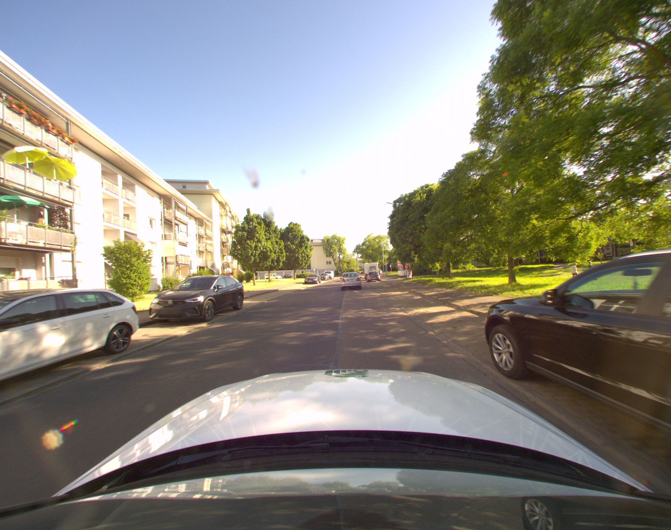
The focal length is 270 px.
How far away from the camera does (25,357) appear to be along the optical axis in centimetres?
428

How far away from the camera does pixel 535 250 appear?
858 centimetres

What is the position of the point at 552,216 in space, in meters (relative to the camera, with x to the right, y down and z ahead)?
(6.82, -1.50, 8.16)

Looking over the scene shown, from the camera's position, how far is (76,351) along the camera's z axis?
16.6 ft

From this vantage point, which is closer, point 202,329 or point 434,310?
point 202,329

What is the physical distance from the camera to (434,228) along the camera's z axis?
15.6m

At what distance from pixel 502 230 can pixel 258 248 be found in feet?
87.7

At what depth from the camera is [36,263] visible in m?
16.8

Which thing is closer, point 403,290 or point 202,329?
point 202,329

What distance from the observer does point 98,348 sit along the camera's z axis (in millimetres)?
5482

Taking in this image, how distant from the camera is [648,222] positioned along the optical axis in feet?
32.8

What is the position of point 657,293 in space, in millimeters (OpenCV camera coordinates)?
(2465, 214, 1952)

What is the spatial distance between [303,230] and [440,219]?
145ft

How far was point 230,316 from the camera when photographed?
435 inches

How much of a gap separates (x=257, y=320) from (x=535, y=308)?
8124 mm

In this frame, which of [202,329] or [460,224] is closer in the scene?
[202,329]

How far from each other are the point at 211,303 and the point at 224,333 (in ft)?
9.26

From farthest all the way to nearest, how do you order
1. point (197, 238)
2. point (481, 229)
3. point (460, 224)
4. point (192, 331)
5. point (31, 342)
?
1. point (197, 238)
2. point (460, 224)
3. point (481, 229)
4. point (192, 331)
5. point (31, 342)

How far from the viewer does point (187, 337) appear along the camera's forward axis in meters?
7.46

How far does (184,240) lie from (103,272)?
1469 cm

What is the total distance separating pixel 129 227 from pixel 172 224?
708 centimetres

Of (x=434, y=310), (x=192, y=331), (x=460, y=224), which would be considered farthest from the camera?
(x=460, y=224)

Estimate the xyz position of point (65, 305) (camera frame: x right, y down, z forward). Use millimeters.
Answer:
(-4908, 731, 5005)
